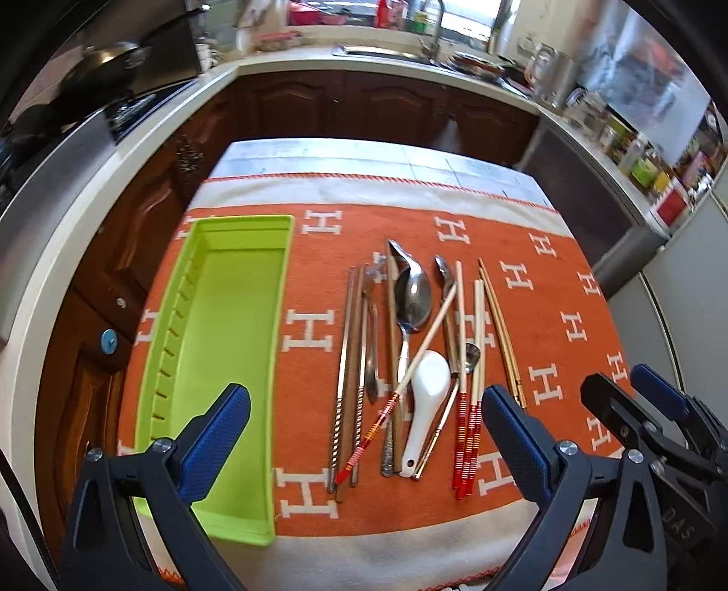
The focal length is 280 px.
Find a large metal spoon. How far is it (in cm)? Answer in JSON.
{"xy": [411, 300], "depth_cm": 27.3}
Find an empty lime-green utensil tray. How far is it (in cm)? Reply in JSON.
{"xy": [228, 346], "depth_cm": 24.5}
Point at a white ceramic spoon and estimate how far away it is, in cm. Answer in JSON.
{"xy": [425, 400], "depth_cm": 22.7}
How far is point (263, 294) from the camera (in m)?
0.28
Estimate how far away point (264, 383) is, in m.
0.23
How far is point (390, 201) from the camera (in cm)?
37.6
